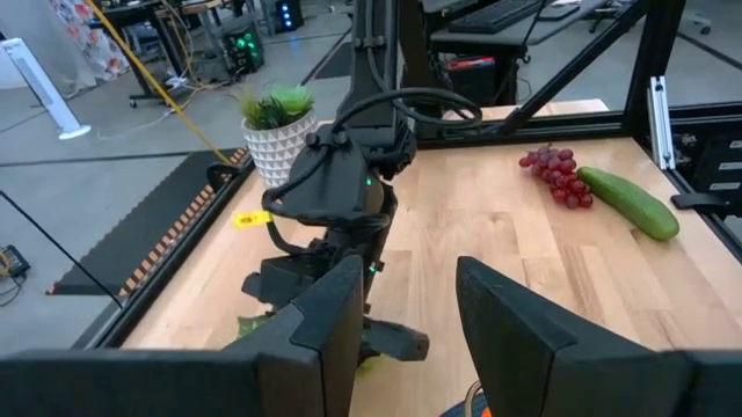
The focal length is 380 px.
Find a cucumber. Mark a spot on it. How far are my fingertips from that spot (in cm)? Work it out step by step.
Where the fingertips would meet: pixel (408, 277), depth ≈ 11.0 cm
Cucumber: pixel (642, 209), depth ≈ 47.2 cm
Ahead = object depth - fingertip depth = 47.2 - 11.0 = 36.2 cm
Right of the fingertips ≈ 33.2 cm
Down from the fingertips ≈ -2.3 cm
Straight-line distance = sqrt(ahead^2 + right^2 + down^2) = sqrt(36.2^2 + 33.2^2 + (-2.3)^2) = 49.2 cm
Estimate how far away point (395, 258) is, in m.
0.512
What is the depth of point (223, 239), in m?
0.607
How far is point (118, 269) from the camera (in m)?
1.968
